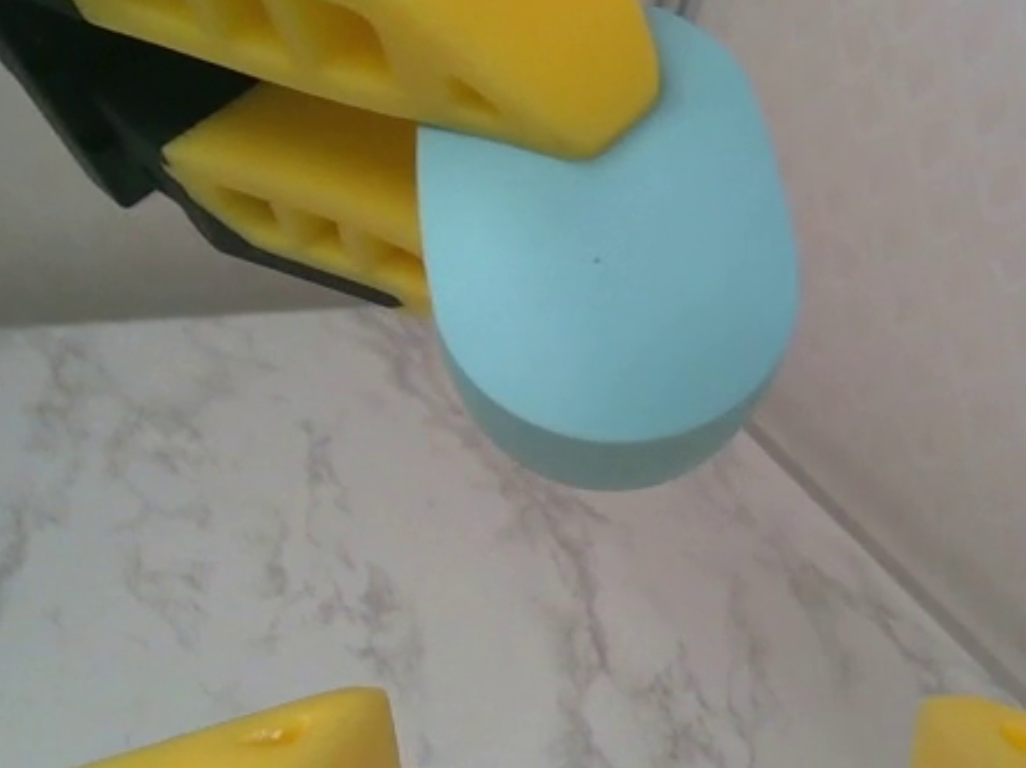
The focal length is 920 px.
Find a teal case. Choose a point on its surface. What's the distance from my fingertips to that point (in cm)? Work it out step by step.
Where the fingertips would meet: pixel (654, 733), depth ≈ 9.3 cm
Teal case: pixel (616, 291), depth ≈ 9.5 cm
Forward = object depth − fingertip depth = 9.5 − 9.3 = 0.2 cm
Right of the fingertips ≈ -0.4 cm
Down from the fingertips ≈ -4.5 cm
Total distance = √(forward² + right² + down²) = √(0.2² + (-0.4)² + (-4.5)²) = 4.5 cm
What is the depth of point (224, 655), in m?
0.450
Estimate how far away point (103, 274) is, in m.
0.681
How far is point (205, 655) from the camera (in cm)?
44.8
